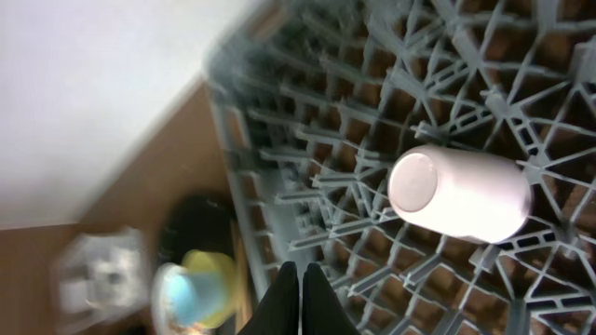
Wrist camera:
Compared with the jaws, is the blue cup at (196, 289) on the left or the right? left
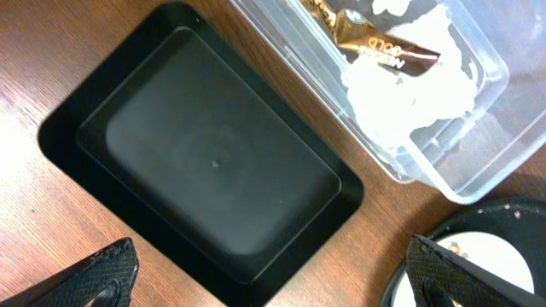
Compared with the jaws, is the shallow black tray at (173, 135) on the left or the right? left
